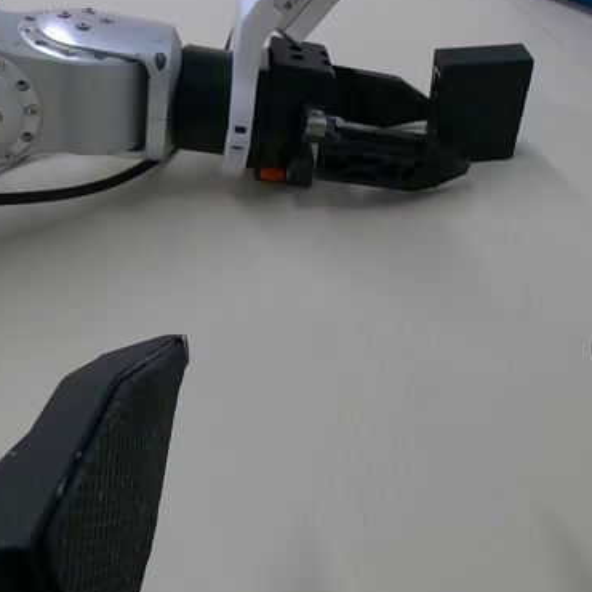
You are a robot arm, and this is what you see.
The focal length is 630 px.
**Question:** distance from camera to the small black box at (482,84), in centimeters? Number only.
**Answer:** 29.6

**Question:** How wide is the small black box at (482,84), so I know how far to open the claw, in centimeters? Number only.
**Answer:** 4.6

